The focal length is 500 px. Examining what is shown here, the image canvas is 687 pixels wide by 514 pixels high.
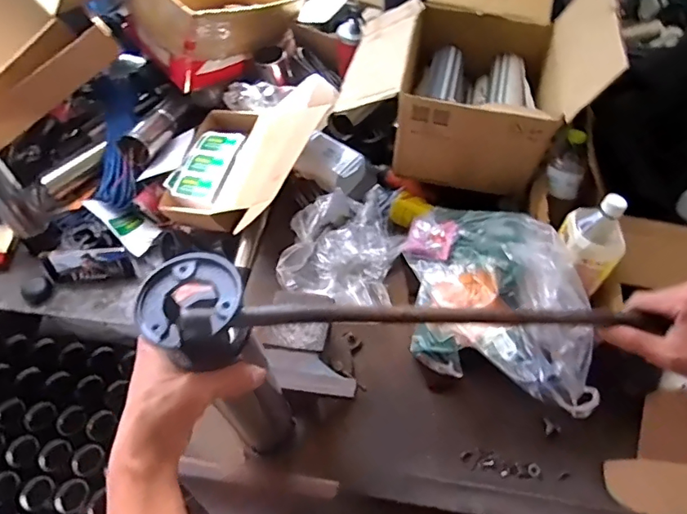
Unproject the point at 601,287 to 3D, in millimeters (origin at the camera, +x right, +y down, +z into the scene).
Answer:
(411, 49, 766)

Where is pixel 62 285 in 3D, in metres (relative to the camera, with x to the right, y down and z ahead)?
(-0.575, 0.055, 1.110)

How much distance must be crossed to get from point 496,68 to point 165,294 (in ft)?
2.81

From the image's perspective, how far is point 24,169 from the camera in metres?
1.18

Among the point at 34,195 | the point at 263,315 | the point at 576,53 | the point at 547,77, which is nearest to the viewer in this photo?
the point at 263,315

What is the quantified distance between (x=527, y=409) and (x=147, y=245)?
82.2 cm

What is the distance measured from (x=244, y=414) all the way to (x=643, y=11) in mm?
1473

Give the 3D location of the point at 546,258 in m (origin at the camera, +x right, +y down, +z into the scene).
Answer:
(0.306, 0.002, 0.728)

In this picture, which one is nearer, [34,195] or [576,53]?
[576,53]

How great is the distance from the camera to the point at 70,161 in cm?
116.7

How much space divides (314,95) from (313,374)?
23.79 inches

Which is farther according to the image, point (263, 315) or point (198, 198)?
point (198, 198)

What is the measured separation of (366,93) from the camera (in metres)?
0.83

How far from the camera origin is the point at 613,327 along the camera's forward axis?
0.47m

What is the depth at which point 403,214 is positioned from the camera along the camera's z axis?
92.9 centimetres

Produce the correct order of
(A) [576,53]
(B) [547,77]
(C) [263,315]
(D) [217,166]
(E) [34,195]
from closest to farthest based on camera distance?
1. (C) [263,315]
2. (A) [576,53]
3. (B) [547,77]
4. (D) [217,166]
5. (E) [34,195]

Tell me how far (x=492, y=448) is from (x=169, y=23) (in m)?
1.02

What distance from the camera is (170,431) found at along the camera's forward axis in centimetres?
39.9

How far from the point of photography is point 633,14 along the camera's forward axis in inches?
48.17

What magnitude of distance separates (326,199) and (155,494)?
61.3 centimetres

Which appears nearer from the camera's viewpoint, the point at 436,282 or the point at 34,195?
the point at 436,282

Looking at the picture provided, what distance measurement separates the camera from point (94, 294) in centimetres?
112.0

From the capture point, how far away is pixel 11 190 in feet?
3.39
